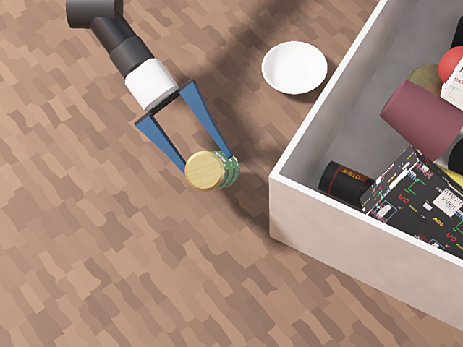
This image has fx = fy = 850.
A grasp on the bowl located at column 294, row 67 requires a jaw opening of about 101 millimeters.
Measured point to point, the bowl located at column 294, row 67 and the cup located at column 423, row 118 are 281 millimeters apart.
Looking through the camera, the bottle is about 1196 millimeters away.
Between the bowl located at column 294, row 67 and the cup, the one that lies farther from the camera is the bowl.
